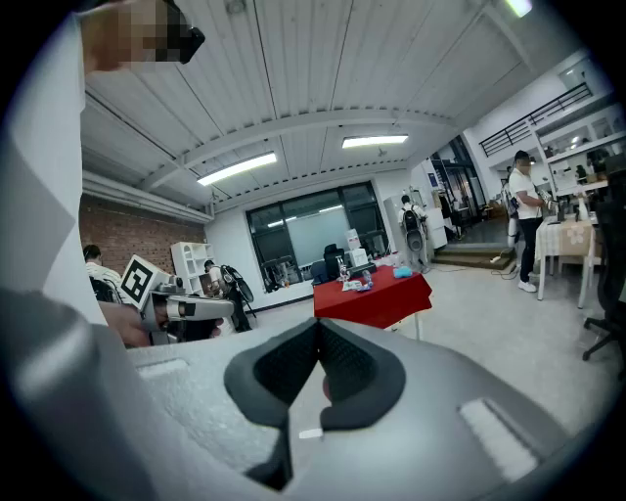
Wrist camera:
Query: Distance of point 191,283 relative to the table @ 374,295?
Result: 10 feet
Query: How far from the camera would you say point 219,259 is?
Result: 12 feet
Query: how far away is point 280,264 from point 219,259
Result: 5 feet
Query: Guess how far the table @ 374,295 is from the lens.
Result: 3 feet
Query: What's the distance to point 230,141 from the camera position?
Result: 5 feet
